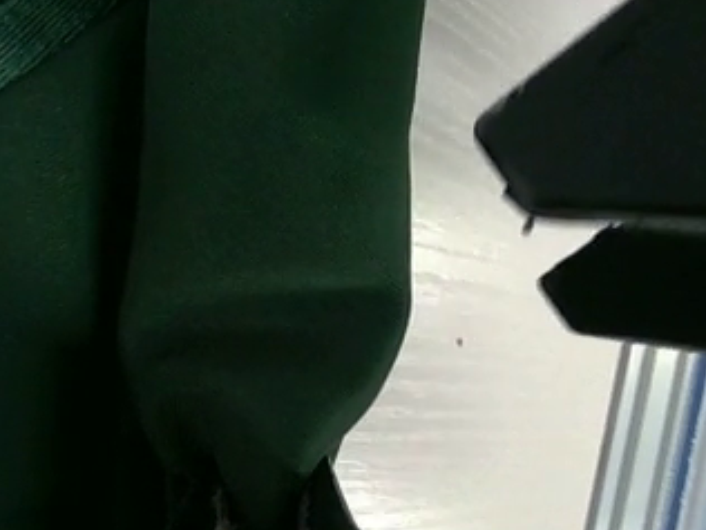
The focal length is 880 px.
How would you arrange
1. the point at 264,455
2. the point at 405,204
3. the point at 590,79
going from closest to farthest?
the point at 590,79, the point at 264,455, the point at 405,204

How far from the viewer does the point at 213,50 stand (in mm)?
128

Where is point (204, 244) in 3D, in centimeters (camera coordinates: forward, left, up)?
(12.5, 2.1, 0.3)

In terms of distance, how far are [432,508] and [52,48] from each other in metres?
0.139

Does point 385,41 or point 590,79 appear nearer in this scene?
point 590,79

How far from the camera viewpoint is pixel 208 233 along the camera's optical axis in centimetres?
12.5

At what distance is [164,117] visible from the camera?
0.421 ft

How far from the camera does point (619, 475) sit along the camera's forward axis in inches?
11.50

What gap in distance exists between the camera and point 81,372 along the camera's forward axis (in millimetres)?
127

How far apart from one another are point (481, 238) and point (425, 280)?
0.077 feet

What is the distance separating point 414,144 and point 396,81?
5.1 cm

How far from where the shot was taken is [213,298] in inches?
4.86

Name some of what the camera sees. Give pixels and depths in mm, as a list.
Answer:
- dark green napkin [282, 162]: 128 mm

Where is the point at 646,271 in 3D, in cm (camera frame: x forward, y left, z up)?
(15.7, -5.0, -0.2)

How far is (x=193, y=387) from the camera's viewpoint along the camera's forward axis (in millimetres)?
123

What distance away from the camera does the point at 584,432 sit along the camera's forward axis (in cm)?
27.0

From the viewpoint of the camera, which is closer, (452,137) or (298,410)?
(298,410)

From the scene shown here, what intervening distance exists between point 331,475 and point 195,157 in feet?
0.166
